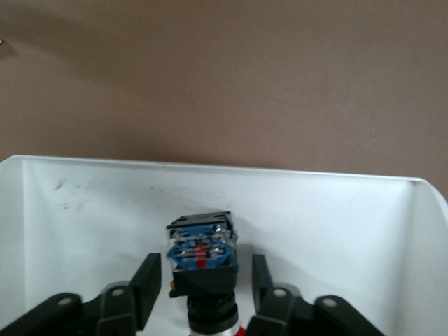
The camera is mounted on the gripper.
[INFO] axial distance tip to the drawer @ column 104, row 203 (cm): 5.9
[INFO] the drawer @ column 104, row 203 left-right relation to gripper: left
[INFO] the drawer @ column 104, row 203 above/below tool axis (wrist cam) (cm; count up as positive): +2.5
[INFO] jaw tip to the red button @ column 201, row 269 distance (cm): 1.0
